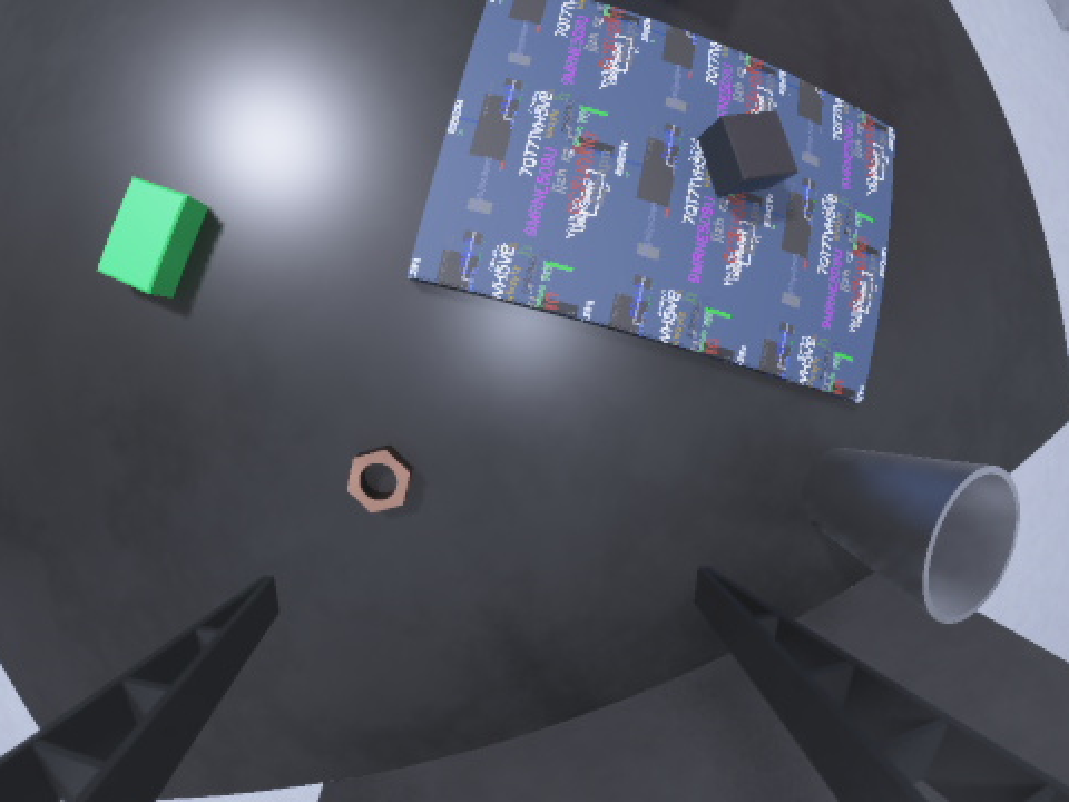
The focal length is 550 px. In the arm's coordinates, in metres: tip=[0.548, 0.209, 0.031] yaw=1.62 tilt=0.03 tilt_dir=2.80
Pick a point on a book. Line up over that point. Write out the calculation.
Book: at (635, 201)
Spot straight below the gripper: (480, 475)
Gap right in the picture ≈ 0.071 m
Gap up in the picture ≈ 0.123 m
Picture right, in the arm's axes = (cos(yaw), sin(yaw)) = (cos(1.62), sin(1.62)) = (-0.049, 0.999)
Picture up, in the arm's axes = (-sin(yaw), cos(yaw)) = (-0.999, -0.049)
Move = gap right * picture right + gap up * picture up = 0.071 * (-0.049, 0.999) + 0.123 * (-0.999, -0.049) = (-0.126, 0.065) m
Goal = tip + move = (0.548, 0.209) + (-0.126, 0.065) = (0.422, 0.274) m
Distance to move = sqrt((-0.126)^2 + 0.065^2) = 0.142 m
Lined up before moving (within 0.02 m)? 0.142 >= 0.02, so no
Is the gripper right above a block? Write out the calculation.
Block: at (747, 152)
Spot straight below the gripper: (480, 475)
Gap right in the picture ≈ 0.114 m
Gap up in the picture ≈ 0.141 m
Picture right, in the arm's axes = (cos(yaw), sin(yaw)) = (cos(1.62), sin(1.62)) = (-0.049, 0.999)
Picture up, in the arm's axes = (-sin(yaw), cos(yaw)) = (-0.999, -0.049)
Move = gap right * picture right + gap up * picture up = 0.114 * (-0.049, 0.999) + 0.141 * (-0.999, -0.049) = (-0.146, 0.107) m
Goal = tip + move = (0.548, 0.209) + (-0.146, 0.107) = (0.402, 0.316) m
Distance to move = sqrt((-0.146)^2 + 0.107^2) = 0.181 m
Lined up (within 0.02 m)? 0.181 >= 0.02, so no
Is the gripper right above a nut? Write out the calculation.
Nut: at (373, 495)
Spot straight below the gripper: (480, 475)
Gap right in the picture ≈ -0.048 m
Gap up in the picture ≈ -0.006 m
Picture right, in the arm's axes = (cos(yaw), sin(yaw)) = (cos(1.62), sin(1.62)) = (-0.049, 0.999)
Picture up, in the arm's axes = (-sin(yaw), cos(yaw)) = (-0.999, -0.049)
Move = gap right * picture right + gap up * picture up = -0.048 * (-0.049, 0.999) + (-0.006) * (-0.999, -0.049) = (0.008, -0.048) m
Goal = tip + move = (0.548, 0.209) + (0.008, -0.048) = (0.556, 0.161) m
Distance to move = sqrt(0.008^2 + (-0.048)^2) = 0.049 m
Lined up (within 0.02 m)? 0.049 >= 0.02, so no
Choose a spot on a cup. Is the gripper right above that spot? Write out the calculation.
Cup: at (907, 520)
Spot straight below the gripper: (480, 475)
Gap right in the picture ≈ 0.162 m
Gap up in the picture ≈ -0.007 m
Picture right, in the arm's axes = (cos(yaw), sin(yaw)) = (cos(1.62), sin(1.62)) = (-0.049, 0.999)
Picture up, in the arm's axes = (-sin(yaw), cos(yaw)) = (-0.999, -0.049)
Move = gap right * picture right + gap up * picture up = 0.162 * (-0.049, 0.999) + (-0.007) * (-0.999, -0.049) = (-0.001, 0.162) m
Goal = tip + move = (0.548, 0.209) + (-0.001, 0.162) = (0.547, 0.371) m
Distance to move = sqrt((-0.001)^2 + 0.162^2) = 0.162 m
Lined up (within 0.02 m)? 0.162 >= 0.02, so no
